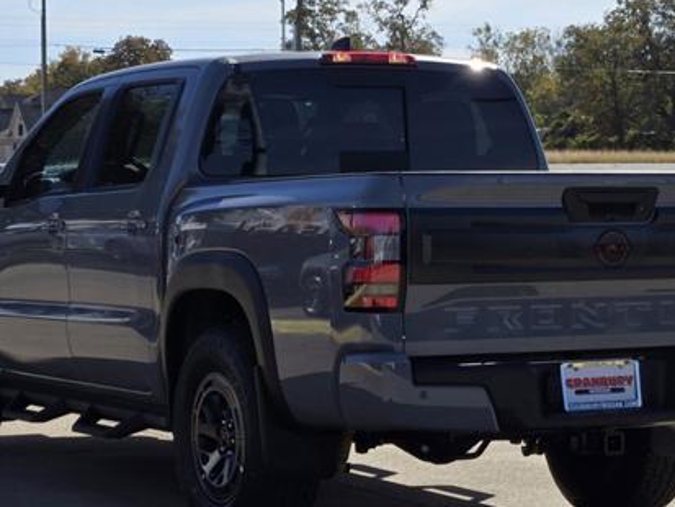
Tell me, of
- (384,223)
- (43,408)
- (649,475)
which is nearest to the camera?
(384,223)

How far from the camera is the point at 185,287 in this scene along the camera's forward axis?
7.45 meters

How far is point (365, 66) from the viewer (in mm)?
8457

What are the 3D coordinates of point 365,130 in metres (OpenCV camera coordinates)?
(0.13, -0.56, 8.41)

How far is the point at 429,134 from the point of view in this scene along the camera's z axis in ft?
28.2

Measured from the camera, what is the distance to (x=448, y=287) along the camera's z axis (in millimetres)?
6519

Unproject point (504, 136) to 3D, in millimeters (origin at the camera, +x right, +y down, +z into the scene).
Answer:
(800, -561, 8854)

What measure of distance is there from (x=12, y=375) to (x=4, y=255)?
60 cm

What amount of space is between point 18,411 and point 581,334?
142 inches

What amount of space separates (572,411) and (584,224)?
683 millimetres

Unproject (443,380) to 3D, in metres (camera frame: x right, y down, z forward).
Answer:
(0.37, 0.45, 6.50)

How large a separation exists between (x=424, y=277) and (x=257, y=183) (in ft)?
3.58

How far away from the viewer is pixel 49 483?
900 centimetres

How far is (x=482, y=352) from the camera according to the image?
21.7 feet

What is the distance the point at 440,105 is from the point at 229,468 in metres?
2.27

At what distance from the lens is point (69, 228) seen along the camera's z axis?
8.61 m

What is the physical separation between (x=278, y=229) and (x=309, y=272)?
28cm

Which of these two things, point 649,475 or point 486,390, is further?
point 649,475

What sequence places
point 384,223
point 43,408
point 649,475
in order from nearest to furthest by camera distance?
point 384,223 → point 649,475 → point 43,408

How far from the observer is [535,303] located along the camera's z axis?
6.69m

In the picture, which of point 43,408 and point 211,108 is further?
point 43,408

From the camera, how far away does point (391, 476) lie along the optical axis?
9.24 meters

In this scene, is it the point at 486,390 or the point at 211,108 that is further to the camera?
the point at 211,108
